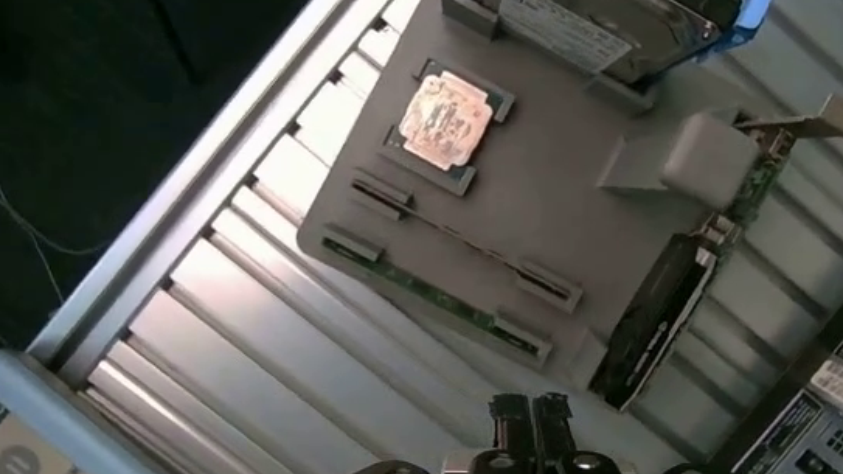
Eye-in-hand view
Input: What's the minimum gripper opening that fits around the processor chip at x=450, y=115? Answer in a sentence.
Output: Width-wise, the processor chip at x=450, y=115 comes in at 4.4 centimeters.
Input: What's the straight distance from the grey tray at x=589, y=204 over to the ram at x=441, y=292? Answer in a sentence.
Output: The real-world distance between the grey tray at x=589, y=204 and the ram at x=441, y=292 is approximately 10.1 centimeters.
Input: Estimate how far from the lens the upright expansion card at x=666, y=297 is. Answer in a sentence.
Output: From where the picture was taken, the upright expansion card at x=666, y=297 is about 29.6 centimeters away.
